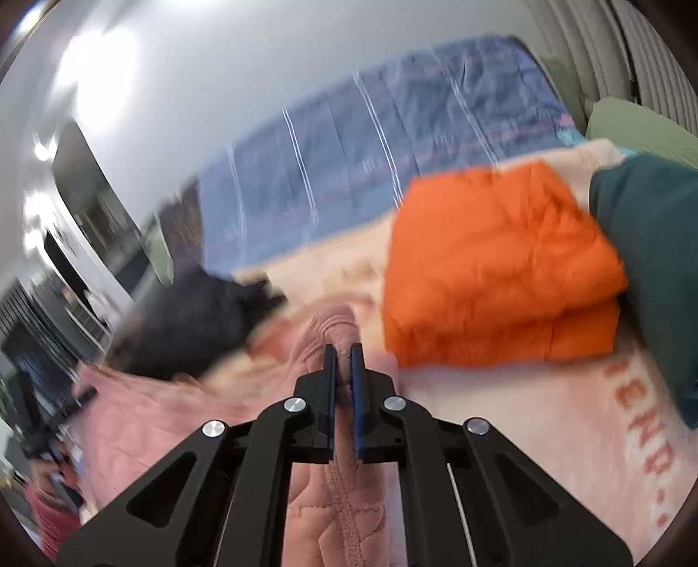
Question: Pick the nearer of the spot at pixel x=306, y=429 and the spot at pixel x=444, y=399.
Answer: spot at pixel x=306, y=429

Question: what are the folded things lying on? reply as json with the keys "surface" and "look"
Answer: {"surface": "a fabric-covered surface, like a bed", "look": "pale pinkish cloth with reddish printed lettering"}

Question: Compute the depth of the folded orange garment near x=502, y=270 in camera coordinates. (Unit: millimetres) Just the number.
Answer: 169

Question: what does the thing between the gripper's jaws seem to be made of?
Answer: soft quilted fabric

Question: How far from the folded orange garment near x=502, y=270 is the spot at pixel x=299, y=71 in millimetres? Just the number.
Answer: 1157

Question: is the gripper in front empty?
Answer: no, it's pinching something pink

